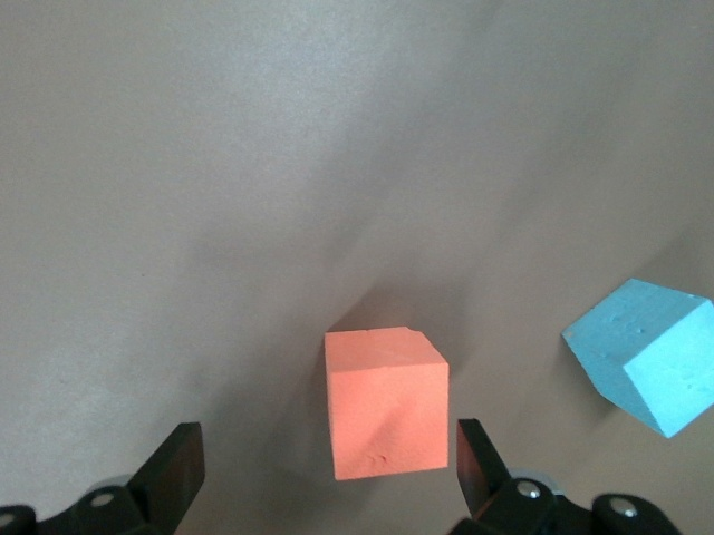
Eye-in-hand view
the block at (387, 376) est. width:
6.1 centimeters
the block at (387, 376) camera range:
21.6 centimeters
